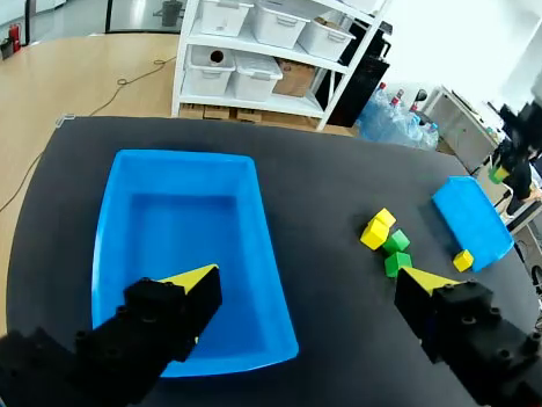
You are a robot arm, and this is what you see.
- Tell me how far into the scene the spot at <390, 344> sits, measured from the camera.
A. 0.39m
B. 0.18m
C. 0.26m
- C. 0.26m
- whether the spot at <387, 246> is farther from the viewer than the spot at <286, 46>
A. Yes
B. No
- B. No
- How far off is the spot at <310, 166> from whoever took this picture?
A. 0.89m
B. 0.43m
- B. 0.43m
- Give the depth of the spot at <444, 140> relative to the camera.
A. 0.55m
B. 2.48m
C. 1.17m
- B. 2.48m
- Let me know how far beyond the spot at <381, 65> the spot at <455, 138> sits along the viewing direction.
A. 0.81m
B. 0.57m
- A. 0.81m
